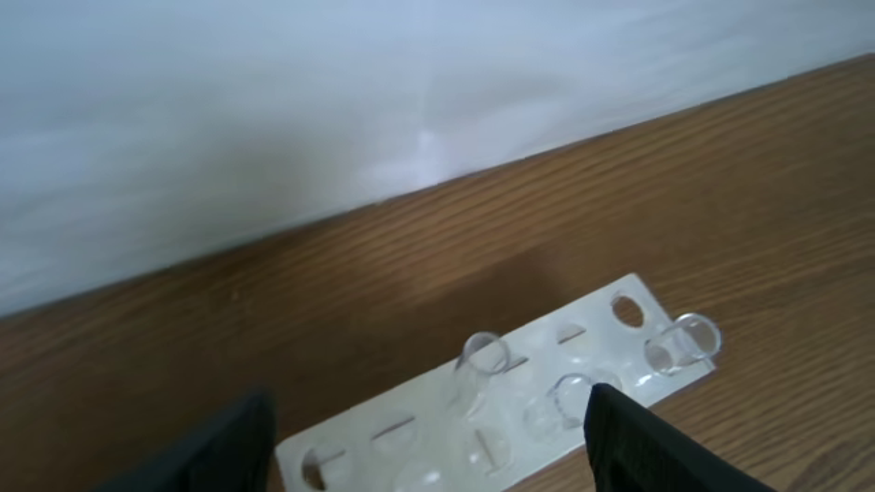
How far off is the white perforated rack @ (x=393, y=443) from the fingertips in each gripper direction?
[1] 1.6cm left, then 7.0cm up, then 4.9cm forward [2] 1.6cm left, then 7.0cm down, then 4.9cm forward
[2] 1.6cm left, then 7.0cm down, then 4.9cm forward
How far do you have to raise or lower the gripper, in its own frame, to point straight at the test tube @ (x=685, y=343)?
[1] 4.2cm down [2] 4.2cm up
[1] 4.2cm down
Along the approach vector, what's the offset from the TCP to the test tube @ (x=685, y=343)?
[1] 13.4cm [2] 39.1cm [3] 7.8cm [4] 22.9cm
[3] 7.8cm
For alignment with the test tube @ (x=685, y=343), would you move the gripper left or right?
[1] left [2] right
[2] right
